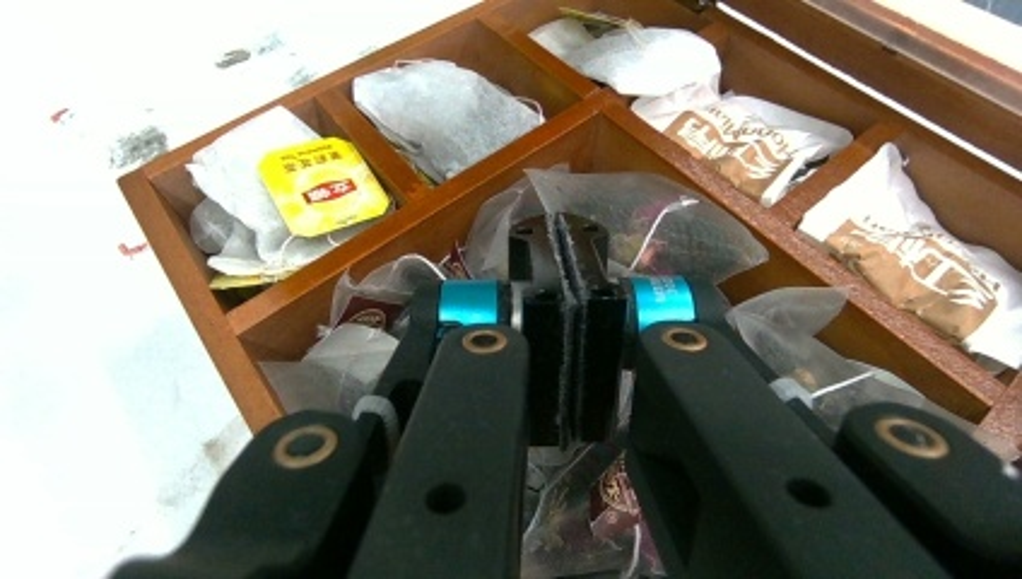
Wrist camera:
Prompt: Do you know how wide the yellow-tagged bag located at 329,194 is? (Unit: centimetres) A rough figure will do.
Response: Roughly 3 cm

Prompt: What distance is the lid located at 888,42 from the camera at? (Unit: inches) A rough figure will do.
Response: Roughly 6 in

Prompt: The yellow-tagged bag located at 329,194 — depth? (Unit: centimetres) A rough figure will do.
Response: Roughly 14 cm

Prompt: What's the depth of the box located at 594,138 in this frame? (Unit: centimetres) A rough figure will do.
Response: Roughly 16 cm

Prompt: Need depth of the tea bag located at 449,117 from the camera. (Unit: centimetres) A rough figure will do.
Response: Roughly 16 cm

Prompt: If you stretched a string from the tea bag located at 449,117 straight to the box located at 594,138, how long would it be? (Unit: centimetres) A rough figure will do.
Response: Roughly 4 cm

